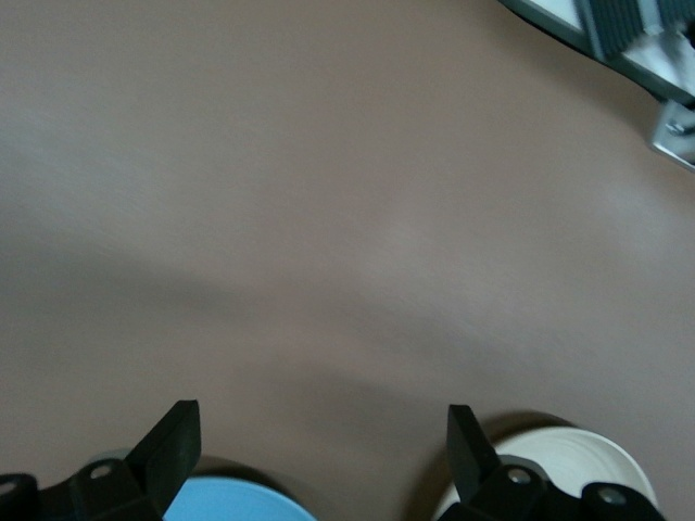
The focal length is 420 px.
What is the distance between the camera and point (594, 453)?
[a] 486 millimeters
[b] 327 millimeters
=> b
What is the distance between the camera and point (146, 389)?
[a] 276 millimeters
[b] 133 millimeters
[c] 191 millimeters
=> a
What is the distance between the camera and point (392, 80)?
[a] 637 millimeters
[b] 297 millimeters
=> b
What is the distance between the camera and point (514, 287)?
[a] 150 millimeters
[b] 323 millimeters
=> b
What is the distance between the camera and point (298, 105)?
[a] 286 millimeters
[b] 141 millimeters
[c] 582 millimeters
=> a
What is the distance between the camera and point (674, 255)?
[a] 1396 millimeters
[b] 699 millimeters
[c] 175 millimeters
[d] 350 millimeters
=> d
